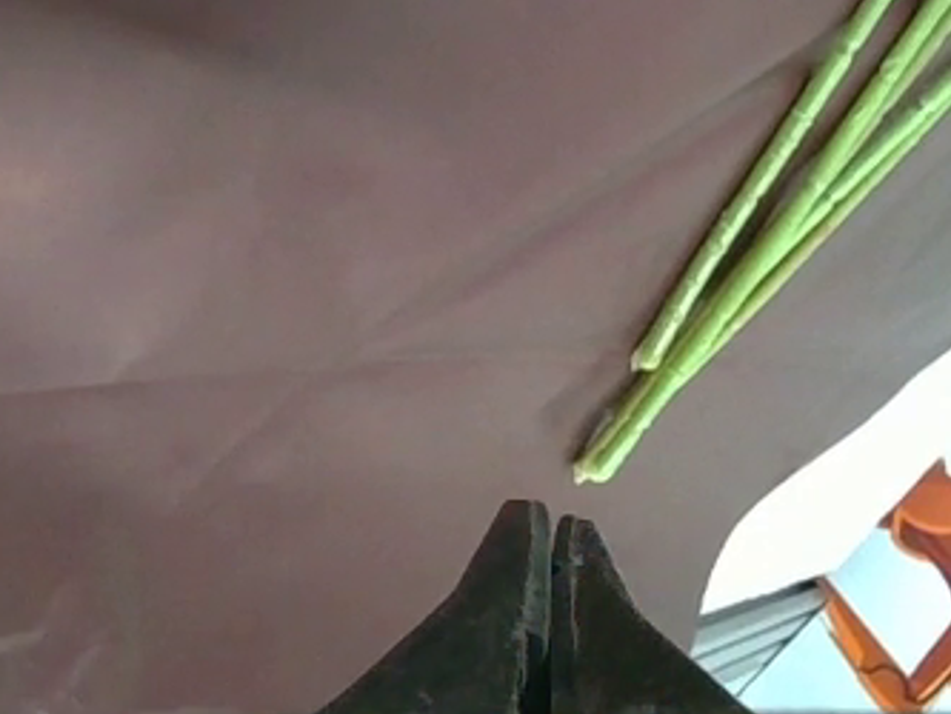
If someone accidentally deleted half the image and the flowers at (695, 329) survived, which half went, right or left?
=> left
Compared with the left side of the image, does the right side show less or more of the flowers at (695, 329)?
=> more
